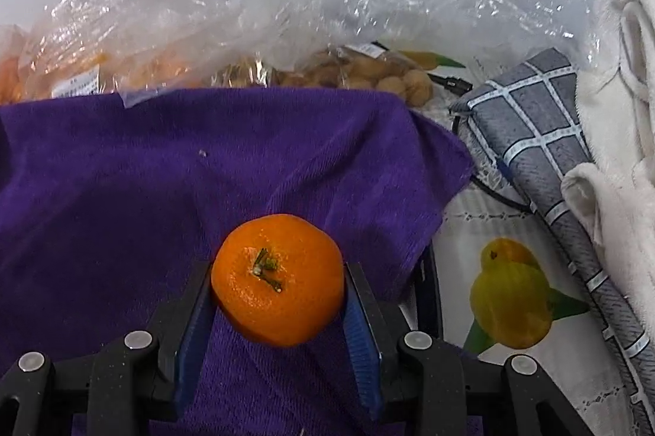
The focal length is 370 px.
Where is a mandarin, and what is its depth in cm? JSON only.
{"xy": [278, 287], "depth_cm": 9.6}
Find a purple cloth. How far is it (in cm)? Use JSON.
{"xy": [74, 212], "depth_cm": 20.2}
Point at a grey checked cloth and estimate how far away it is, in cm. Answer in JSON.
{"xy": [522, 116], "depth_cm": 18.2}
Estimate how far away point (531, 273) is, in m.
0.157
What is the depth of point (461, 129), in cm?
22.7
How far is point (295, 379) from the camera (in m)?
0.130
